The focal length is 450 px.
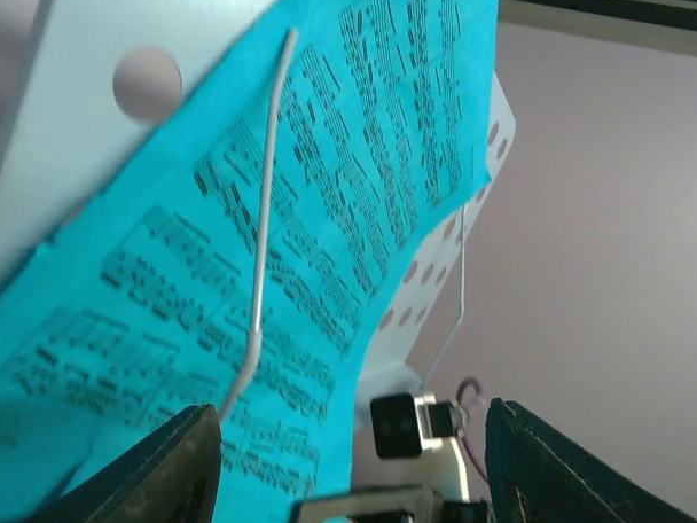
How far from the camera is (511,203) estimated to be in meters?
0.785

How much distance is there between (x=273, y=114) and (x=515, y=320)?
713 mm

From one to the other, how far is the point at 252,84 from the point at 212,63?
1.5 cm

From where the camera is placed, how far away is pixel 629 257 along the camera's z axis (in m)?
0.700

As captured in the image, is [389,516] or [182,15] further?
[389,516]

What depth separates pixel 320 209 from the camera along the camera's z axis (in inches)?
8.17

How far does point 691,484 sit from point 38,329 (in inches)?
33.35

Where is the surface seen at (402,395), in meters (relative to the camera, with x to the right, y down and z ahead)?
(0.036, 0.089, 0.298)

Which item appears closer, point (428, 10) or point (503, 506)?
point (503, 506)

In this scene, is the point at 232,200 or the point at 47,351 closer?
the point at 47,351

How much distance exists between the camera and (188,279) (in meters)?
0.162

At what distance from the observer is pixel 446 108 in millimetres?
249

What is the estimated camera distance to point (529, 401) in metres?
0.763

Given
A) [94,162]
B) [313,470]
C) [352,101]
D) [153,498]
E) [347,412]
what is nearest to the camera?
[153,498]

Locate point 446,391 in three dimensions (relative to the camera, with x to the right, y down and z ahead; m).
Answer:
(0.180, 0.238, 0.819)

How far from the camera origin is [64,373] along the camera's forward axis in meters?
0.137

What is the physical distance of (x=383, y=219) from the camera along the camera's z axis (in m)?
0.262

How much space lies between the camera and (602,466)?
63 millimetres

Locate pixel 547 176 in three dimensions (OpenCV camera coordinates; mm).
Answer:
(337, -145, 759)

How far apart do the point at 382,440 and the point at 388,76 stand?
0.739ft

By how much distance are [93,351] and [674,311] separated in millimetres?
779

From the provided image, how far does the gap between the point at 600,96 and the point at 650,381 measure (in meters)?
0.457

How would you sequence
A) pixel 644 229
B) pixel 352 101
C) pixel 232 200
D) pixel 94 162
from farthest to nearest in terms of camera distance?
pixel 644 229
pixel 352 101
pixel 232 200
pixel 94 162
